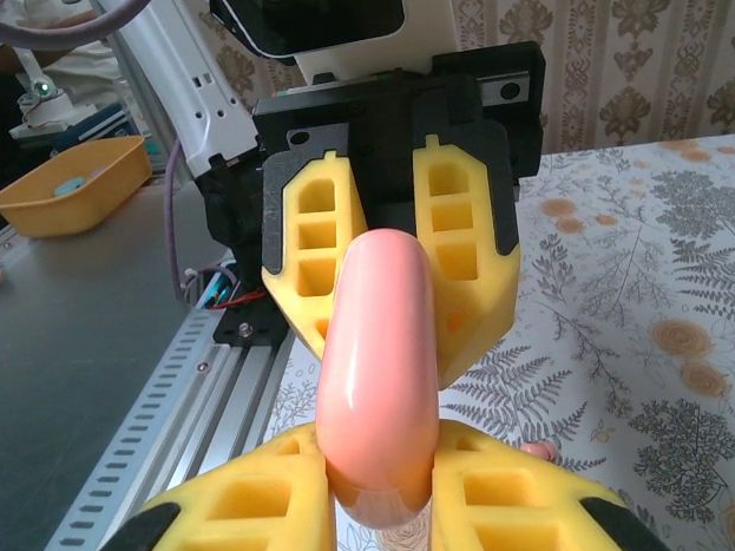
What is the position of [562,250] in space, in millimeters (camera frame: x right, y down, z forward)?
(197, -25, 463)

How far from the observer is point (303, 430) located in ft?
0.29

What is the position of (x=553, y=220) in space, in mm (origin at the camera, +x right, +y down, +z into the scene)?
(207, -62, 507)

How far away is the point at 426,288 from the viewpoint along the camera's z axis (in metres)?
0.09

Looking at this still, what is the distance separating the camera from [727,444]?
0.28 meters

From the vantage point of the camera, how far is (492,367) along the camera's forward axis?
0.36 m

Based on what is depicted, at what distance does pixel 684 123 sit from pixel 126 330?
2.588ft

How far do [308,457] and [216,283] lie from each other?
0.48 m

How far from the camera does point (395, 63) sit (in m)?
0.15

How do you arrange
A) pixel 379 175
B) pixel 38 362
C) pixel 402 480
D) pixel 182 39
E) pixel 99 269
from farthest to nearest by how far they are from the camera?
pixel 99 269 > pixel 38 362 > pixel 182 39 > pixel 379 175 > pixel 402 480

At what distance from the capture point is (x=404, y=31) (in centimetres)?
13.9

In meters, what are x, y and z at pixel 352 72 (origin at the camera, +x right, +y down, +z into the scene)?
(-0.005, -0.067, 0.152)

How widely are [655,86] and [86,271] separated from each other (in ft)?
2.68

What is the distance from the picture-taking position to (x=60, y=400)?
1.386ft

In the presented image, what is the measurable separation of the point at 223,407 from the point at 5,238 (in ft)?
1.92

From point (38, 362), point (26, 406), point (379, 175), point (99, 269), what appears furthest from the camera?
point (99, 269)

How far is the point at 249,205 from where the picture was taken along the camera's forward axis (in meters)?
0.42

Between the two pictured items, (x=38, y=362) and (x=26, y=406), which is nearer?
(x=26, y=406)

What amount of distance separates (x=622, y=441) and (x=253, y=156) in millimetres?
365

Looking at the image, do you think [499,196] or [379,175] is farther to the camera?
[379,175]

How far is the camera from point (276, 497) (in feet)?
0.21

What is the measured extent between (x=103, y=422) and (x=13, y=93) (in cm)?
136.3
